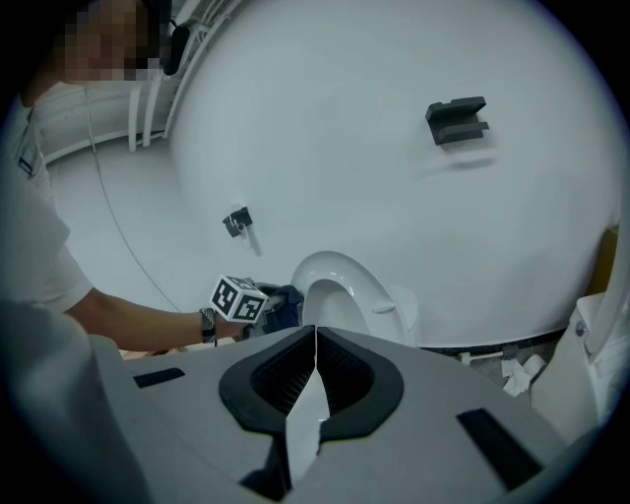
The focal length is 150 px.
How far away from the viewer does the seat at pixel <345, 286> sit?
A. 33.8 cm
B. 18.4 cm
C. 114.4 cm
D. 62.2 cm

A.

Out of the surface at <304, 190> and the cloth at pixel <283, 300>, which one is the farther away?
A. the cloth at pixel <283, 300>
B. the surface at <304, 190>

B.

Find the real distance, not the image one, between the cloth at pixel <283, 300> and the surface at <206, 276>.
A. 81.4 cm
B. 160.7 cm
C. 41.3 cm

B.

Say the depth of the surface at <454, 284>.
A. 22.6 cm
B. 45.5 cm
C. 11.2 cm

B.

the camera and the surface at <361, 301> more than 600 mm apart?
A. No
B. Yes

A.

